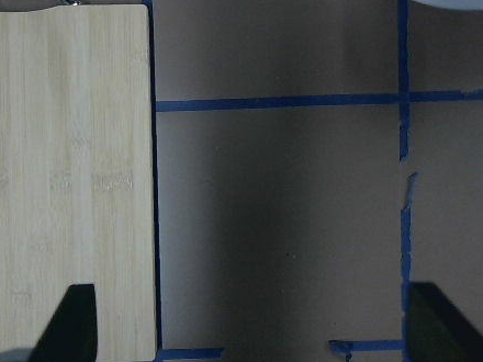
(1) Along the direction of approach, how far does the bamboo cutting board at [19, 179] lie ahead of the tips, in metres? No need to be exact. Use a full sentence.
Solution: The gripper's remaining advance to be level with the bamboo cutting board at [19, 179] is 0.31 metres.
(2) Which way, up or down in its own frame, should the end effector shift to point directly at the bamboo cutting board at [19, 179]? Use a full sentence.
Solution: In the gripper frame, the vertical direction toward the bamboo cutting board at [19, 179] is down.
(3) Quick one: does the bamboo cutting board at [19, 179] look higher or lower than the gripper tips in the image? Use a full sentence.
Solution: In the image, the bamboo cutting board at [19, 179] appears higher than the gripper tips.
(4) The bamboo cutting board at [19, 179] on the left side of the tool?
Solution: yes
